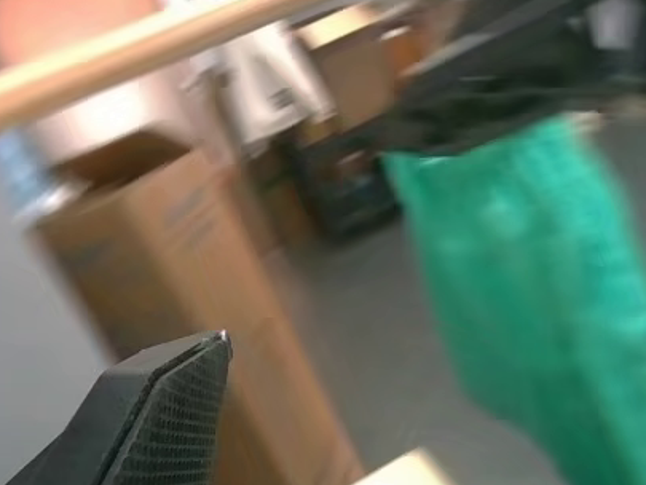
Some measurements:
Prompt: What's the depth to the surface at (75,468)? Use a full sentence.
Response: Along the camera's viewing axis, the surface at (75,468) is 6.7 centimetres out.

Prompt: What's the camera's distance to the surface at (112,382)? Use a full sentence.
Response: The distance from the camera to the surface at (112,382) is 8.1 centimetres.

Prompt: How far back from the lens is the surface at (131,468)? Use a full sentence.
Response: The camera sees the surface at (131,468) at a depth of 7.0 centimetres.

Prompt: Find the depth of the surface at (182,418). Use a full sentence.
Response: In camera coordinates, the surface at (182,418) has a depth of 8.5 centimetres.

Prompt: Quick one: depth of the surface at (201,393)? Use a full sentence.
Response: The surface at (201,393) has a depth from the camera of 9.4 centimetres.

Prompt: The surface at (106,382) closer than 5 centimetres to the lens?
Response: No.

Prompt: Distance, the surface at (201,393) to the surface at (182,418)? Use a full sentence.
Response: As the crow flies, the surface at (201,393) to the surface at (182,418) is 0.9 centimetres.

